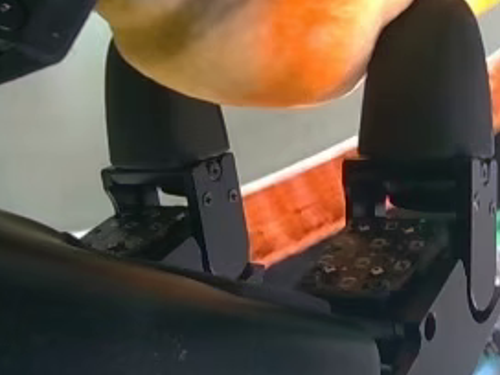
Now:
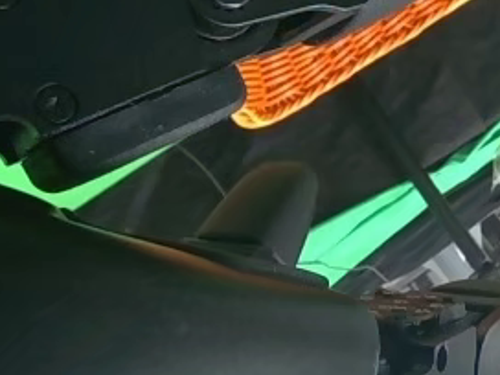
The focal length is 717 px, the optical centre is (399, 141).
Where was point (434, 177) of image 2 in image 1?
hidden
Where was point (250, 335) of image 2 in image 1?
on the gripper
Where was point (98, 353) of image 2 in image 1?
on the gripper
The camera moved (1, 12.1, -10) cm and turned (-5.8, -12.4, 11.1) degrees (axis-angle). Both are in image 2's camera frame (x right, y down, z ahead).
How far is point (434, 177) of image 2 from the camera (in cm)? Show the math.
Same point in image 1: hidden, so can't triangulate
Depth: about 101.7 cm
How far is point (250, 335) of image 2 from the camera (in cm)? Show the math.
Same point in image 1: it moves with the camera, so can't triangulate
Depth: about 6.8 cm
